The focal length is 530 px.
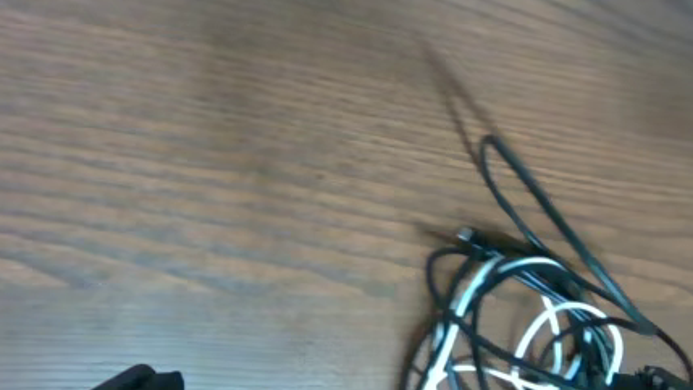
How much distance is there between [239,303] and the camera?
306 millimetres

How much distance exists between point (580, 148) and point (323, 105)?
189 mm

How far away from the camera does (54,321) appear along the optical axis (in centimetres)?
28.4

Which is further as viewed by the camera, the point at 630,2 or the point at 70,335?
the point at 630,2

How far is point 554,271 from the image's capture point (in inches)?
13.29

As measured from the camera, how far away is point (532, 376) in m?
0.341

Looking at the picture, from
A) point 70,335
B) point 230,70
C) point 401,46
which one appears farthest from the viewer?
point 401,46

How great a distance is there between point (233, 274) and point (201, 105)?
0.098 meters

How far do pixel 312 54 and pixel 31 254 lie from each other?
0.189 m

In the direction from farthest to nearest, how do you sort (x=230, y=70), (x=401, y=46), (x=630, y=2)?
(x=630, y=2) > (x=401, y=46) > (x=230, y=70)

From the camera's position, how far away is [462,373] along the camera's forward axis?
0.332 m

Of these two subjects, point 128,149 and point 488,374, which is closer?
point 128,149

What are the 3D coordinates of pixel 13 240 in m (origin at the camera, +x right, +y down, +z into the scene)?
(-0.169, 0.024, 0.284)

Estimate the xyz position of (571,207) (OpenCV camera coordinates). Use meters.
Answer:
(0.161, 0.009, 0.361)

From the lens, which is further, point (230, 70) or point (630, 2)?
point (630, 2)

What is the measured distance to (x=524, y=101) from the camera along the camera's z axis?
360 millimetres

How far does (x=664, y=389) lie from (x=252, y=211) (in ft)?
0.850

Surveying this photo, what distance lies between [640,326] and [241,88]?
1.058 ft

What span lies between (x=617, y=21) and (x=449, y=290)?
245 mm

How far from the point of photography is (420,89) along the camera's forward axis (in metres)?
0.343

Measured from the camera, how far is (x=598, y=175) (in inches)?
14.53

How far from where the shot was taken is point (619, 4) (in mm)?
387

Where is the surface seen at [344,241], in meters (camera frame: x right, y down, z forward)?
(0.000, 0.029, 0.322)
